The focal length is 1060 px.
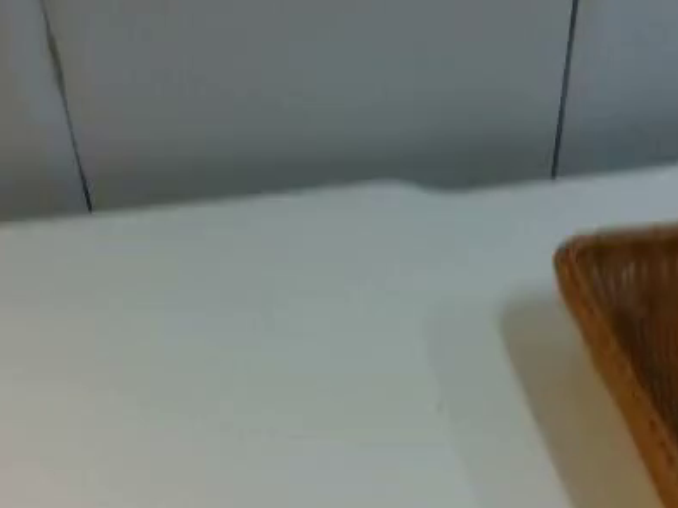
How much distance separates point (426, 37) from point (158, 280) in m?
0.291

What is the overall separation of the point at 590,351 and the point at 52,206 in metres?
0.493

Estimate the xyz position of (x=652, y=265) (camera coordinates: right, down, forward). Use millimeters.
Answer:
(207, 8, 706)

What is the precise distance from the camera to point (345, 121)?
900 millimetres

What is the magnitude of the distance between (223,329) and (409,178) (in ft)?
0.899

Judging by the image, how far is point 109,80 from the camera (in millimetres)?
854

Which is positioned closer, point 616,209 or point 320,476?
point 320,476

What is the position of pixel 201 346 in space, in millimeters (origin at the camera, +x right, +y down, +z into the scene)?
(-94, 63, 720)

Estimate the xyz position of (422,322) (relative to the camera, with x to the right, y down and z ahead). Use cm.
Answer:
(5.8, 4.7, 73.3)

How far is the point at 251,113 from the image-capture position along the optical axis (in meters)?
0.885

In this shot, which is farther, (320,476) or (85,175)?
(85,175)

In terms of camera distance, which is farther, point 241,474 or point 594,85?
point 594,85

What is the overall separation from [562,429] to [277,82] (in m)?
0.386

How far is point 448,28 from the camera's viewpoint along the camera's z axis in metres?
0.864

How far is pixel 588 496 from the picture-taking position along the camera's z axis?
0.593 meters

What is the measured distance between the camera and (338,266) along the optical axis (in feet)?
2.601

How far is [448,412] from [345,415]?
0.212 feet

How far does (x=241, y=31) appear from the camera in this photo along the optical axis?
2.774ft

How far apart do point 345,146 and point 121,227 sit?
0.663 feet

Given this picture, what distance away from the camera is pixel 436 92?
2.932ft

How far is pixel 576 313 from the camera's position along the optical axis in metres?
0.658
